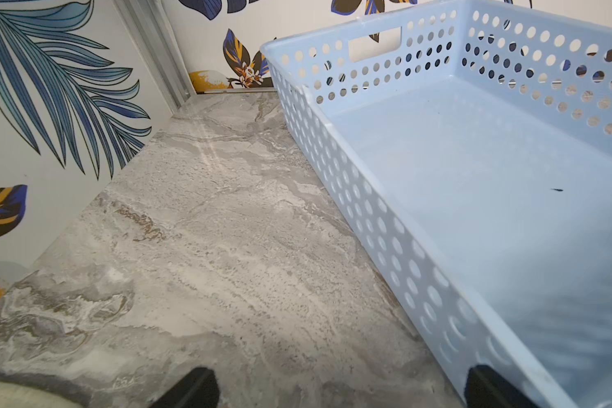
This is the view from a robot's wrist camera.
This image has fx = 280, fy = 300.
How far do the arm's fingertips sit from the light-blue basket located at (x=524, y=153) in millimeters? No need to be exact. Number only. 265
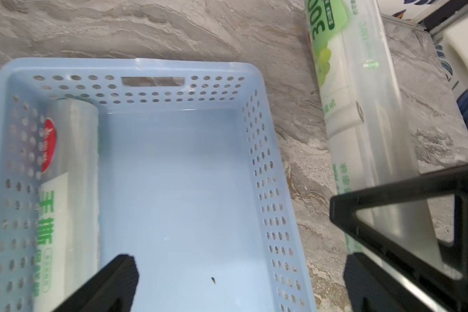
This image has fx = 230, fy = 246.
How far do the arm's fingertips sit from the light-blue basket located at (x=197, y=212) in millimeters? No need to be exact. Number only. 199
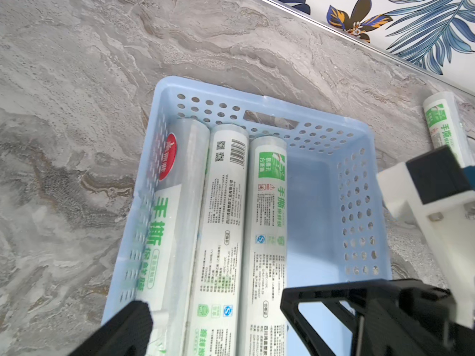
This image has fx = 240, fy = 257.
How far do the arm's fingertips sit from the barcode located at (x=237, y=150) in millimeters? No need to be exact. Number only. 195
